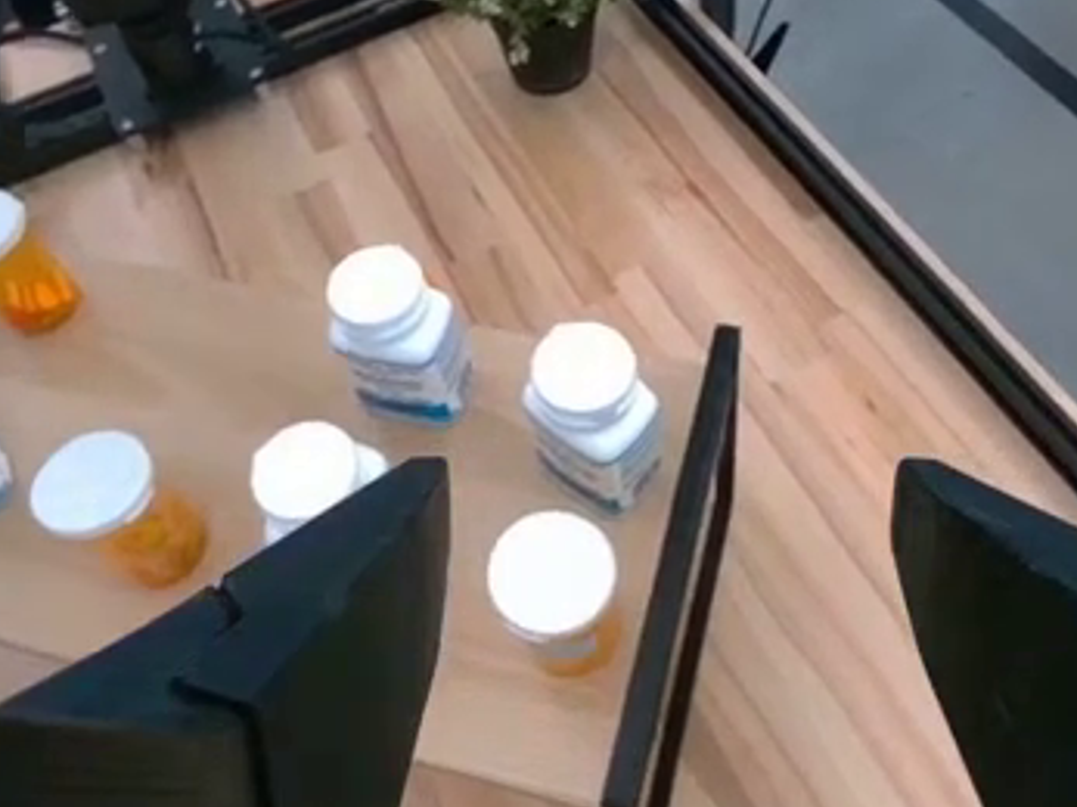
Left or right: which way does the white cap at column 94, row 476 travel to reach the white-capped bottle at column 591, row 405 in this shot? right
If the fingers spread to 8.8 centimeters, is the white cap at column 94, row 476 narrow enough for them? Yes
Is the white-capped bottle slimmer than 10 centimeters? Yes
